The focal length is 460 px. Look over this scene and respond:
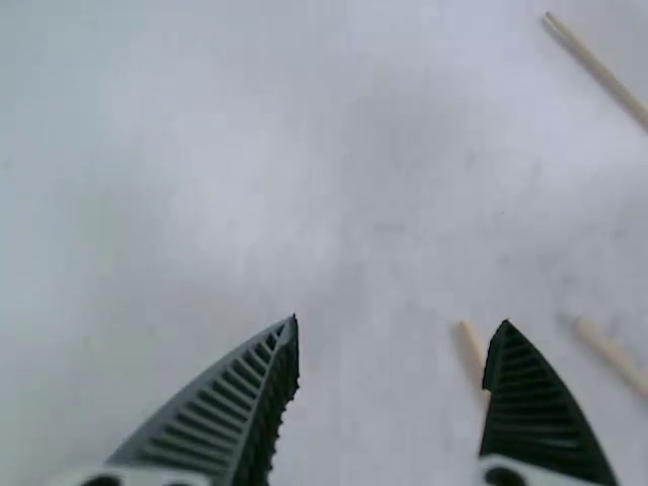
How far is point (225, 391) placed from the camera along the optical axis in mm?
97

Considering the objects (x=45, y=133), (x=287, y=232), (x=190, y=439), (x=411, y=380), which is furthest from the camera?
(x=45, y=133)

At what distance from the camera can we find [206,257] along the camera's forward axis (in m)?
0.211

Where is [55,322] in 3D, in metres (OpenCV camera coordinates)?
(-0.119, 0.035, 0.203)

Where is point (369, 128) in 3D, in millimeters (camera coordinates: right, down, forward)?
(22, -59, 234)

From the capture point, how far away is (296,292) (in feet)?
0.660

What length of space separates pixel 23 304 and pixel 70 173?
0.069 m

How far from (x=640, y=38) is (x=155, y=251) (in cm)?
27.6

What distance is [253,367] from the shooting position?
0.352 feet

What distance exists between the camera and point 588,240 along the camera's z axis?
0.202 m

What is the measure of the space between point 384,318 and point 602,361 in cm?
8.7

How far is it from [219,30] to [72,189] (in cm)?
12.3

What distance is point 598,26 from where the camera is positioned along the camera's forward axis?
0.820ft

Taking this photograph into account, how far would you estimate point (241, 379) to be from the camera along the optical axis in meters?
0.101

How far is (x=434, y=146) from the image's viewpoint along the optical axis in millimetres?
227

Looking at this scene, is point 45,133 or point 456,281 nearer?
point 456,281

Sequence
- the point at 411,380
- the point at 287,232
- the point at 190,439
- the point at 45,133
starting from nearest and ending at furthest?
the point at 190,439 < the point at 411,380 < the point at 287,232 < the point at 45,133

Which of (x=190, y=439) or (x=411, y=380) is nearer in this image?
(x=190, y=439)

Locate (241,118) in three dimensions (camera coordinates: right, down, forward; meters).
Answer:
(-0.044, -0.066, 0.242)

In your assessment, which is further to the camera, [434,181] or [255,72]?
[255,72]

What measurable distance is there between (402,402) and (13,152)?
23.3 cm

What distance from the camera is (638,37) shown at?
0.804ft

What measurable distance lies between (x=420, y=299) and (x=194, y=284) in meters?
0.100
